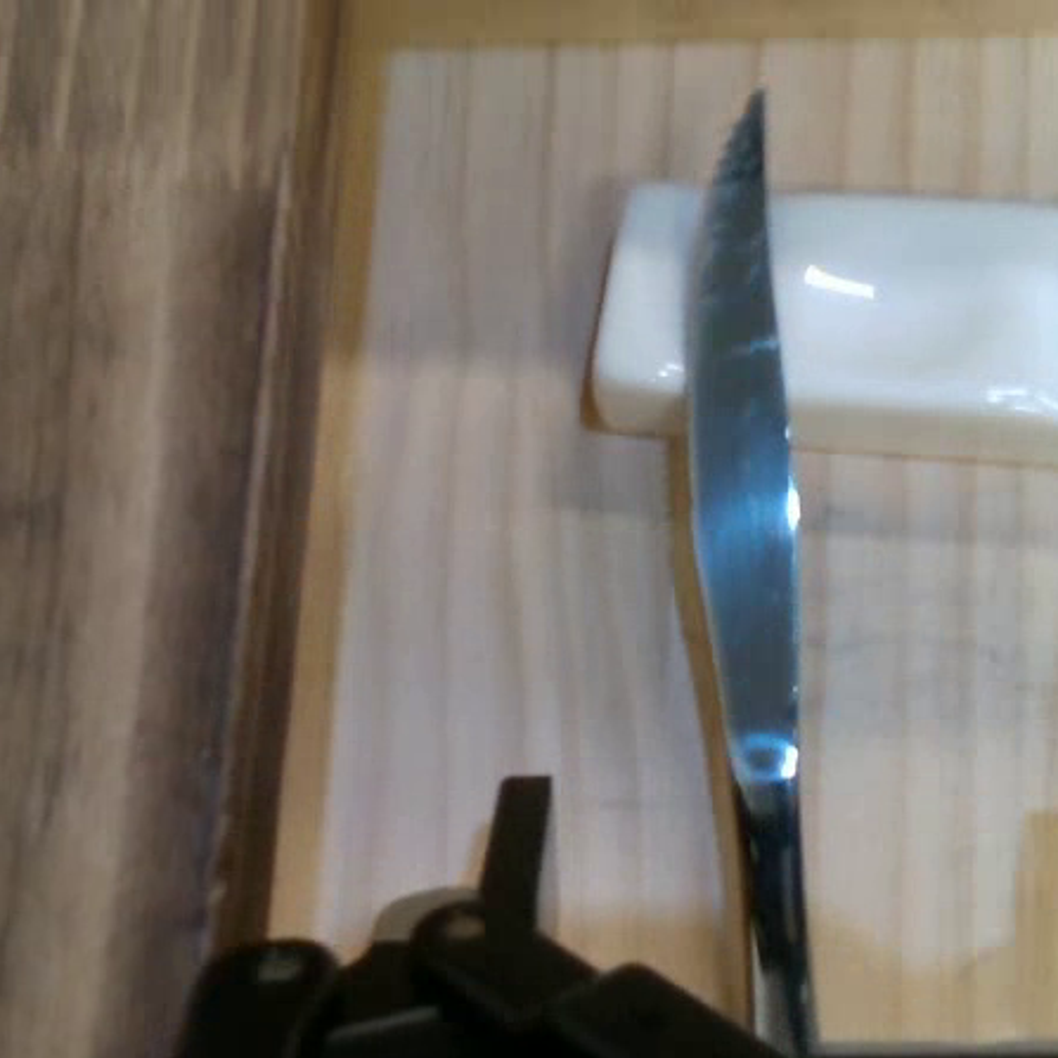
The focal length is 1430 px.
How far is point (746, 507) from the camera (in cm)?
23.0
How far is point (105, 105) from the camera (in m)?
0.16
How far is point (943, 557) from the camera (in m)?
0.25
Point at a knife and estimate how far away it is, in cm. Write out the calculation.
Position in the image: (749, 590)
Opposite edges: (698, 576), (795, 571)
Apparent size = √((795 - 698)² + (576 - 571)²) = 97 px
True size ≈ 1.5 cm
Depth = focal length × true size / apparent size = 1430 × 1.5 / 97 = 22.1 cm
